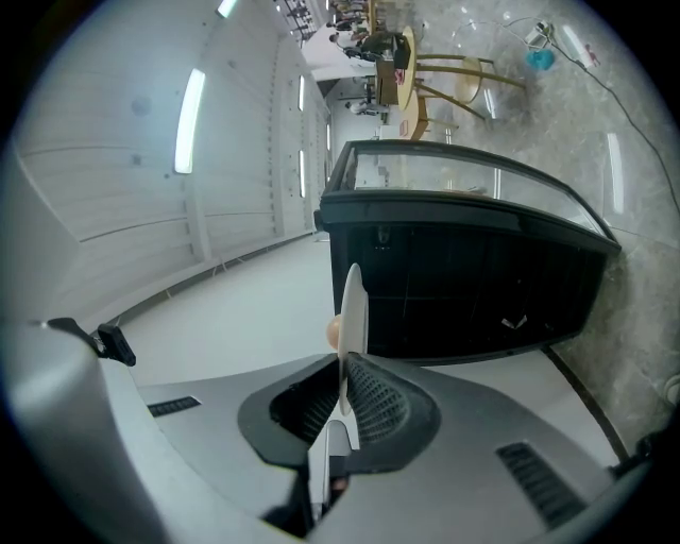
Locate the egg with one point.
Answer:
[332, 334]

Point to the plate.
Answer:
[352,315]

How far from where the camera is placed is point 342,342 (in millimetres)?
99

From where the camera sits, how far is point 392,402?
60mm

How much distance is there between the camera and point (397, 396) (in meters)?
0.058
